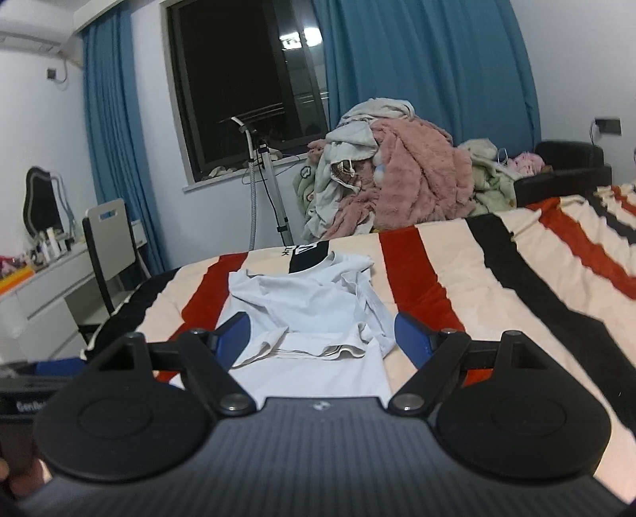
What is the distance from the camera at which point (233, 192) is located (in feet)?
5.758

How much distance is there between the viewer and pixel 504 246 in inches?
20.12

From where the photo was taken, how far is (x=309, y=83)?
1670 millimetres

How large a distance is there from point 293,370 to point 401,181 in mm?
922

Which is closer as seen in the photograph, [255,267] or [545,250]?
[545,250]

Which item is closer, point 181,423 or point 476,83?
point 181,423

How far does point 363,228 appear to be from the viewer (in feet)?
4.047

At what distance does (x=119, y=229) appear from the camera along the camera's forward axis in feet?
4.007

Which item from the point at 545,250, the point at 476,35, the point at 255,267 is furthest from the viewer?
the point at 476,35

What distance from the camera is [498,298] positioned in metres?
0.395

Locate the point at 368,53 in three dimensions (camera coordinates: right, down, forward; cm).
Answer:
(26.4, -110.6, 142.4)

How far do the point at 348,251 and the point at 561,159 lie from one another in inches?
61.25

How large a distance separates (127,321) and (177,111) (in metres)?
1.663

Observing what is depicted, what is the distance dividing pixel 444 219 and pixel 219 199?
1326 millimetres

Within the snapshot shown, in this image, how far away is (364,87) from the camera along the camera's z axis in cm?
149.3

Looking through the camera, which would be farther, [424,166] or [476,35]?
[476,35]

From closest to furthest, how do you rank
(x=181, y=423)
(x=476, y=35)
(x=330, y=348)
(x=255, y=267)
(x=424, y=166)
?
(x=181, y=423)
(x=330, y=348)
(x=255, y=267)
(x=424, y=166)
(x=476, y=35)

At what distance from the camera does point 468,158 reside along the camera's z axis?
115.1cm

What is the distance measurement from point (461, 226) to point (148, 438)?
67.3cm

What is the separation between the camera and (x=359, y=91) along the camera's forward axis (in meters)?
1.501

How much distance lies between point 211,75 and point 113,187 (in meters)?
1.004

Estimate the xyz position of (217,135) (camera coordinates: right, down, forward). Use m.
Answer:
(-0.691, -0.724, 1.763)

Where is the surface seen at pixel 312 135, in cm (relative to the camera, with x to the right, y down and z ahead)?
(-6.5, -68.6, 175.4)
